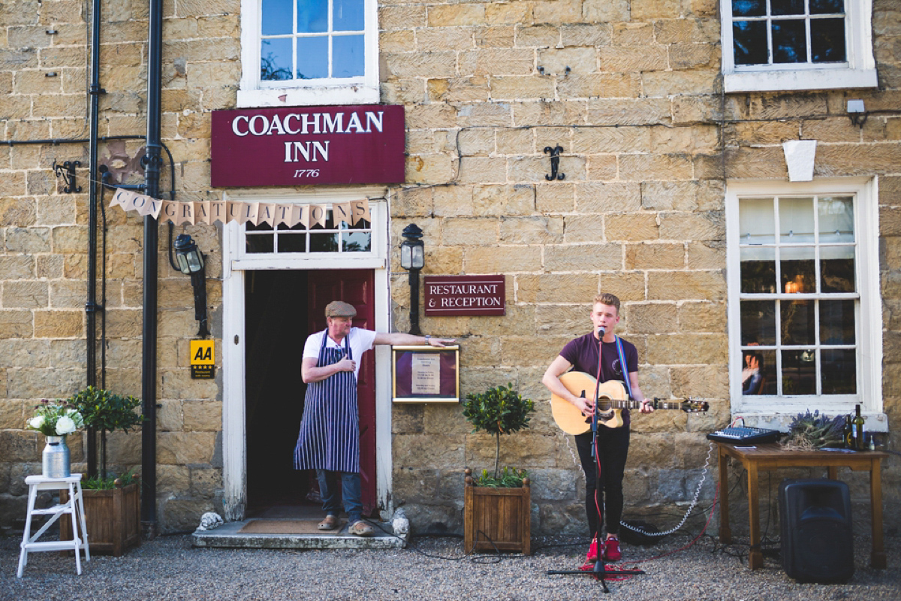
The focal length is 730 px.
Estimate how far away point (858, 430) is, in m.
4.895
